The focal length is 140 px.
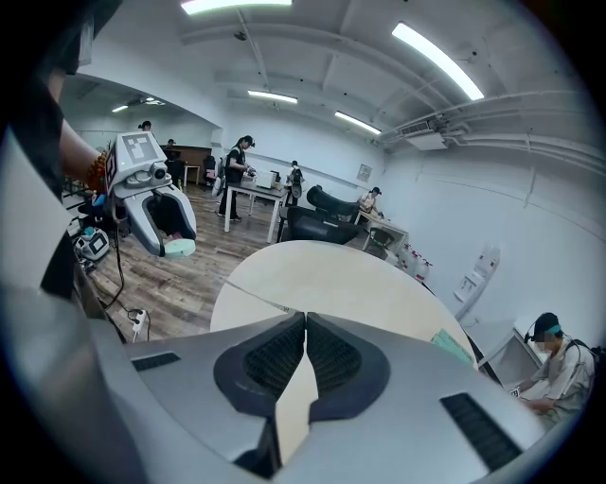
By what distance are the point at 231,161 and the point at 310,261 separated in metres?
2.40

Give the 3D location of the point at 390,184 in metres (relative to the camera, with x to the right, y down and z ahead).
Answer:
(2.654, -1.867, 3.952)

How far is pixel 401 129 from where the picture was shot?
2387 mm

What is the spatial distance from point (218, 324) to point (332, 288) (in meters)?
0.37

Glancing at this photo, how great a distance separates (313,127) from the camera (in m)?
3.76

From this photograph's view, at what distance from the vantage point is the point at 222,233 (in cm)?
205.8

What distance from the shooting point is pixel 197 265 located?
1.31 m

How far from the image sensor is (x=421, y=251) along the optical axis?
8.114 feet

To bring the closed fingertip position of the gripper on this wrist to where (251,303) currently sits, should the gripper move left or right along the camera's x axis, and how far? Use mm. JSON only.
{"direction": "left", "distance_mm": 135}

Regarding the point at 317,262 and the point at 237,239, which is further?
the point at 237,239

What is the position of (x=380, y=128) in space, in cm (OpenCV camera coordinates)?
(203.7, -320.9, 305.3)

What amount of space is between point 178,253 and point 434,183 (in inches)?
156.58

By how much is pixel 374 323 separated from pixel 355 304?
0.09 meters

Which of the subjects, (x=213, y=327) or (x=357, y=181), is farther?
(x=357, y=181)

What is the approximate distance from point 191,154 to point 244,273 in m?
6.08

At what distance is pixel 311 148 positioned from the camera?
4069mm

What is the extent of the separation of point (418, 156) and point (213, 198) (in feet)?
18.61

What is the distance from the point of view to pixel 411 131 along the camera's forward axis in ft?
7.17

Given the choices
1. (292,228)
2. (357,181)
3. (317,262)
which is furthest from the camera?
(357,181)

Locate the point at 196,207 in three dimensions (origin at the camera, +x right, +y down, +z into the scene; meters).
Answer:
(-2.389, -0.790, 2.612)

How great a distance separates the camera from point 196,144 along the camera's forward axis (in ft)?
12.11

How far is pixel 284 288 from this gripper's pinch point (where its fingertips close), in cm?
33.6

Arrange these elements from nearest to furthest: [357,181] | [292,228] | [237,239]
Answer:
[292,228]
[237,239]
[357,181]

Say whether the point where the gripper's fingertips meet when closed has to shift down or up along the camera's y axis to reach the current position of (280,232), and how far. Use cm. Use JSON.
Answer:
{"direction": "up", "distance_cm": 17.1}

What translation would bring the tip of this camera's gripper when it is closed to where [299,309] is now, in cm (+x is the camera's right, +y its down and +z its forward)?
(-1.1, 12.7, 26.2)

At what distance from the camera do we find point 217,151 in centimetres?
388.4
